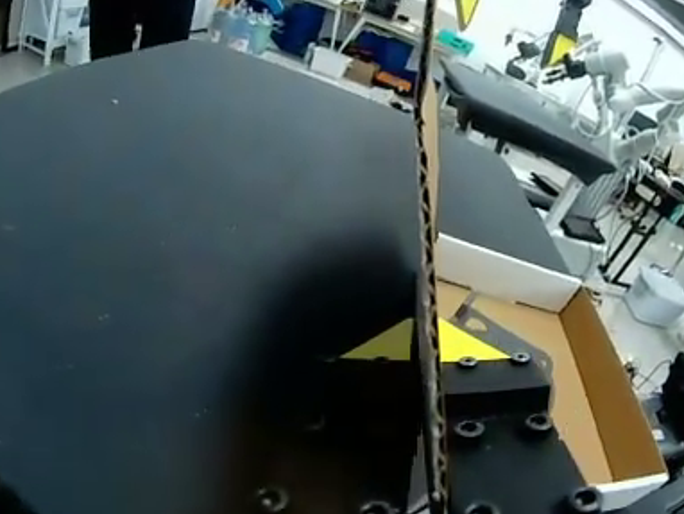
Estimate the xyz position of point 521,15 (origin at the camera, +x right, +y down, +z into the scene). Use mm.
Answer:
(2112, -2938, 3534)

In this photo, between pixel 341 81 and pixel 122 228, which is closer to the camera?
pixel 122 228

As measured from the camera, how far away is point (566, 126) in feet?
4.824

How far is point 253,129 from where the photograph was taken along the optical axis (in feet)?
1.317

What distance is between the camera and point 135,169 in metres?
0.280

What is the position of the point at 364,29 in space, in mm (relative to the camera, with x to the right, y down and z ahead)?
(163, -2634, 3854)

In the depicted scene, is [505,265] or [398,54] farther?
[398,54]

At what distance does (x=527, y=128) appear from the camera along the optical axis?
1157 mm

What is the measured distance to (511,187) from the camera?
0.526m

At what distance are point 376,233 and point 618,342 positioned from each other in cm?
187.8

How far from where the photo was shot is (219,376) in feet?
0.593

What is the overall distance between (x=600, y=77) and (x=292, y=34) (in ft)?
12.373

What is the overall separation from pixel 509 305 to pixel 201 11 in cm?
444.9

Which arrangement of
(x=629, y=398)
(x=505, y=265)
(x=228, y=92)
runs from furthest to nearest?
1. (x=228, y=92)
2. (x=505, y=265)
3. (x=629, y=398)

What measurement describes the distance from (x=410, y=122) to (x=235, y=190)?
0.414 m

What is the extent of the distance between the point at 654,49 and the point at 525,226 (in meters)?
1.897

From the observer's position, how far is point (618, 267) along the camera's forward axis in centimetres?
210.2

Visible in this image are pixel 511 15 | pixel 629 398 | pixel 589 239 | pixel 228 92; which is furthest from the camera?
pixel 511 15

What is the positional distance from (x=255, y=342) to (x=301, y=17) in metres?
4.540

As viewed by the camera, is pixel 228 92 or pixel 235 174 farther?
pixel 228 92

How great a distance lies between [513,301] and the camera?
0.947ft

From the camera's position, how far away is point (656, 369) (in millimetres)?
1388

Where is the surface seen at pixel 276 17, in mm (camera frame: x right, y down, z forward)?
(-926, -2767, 3826)
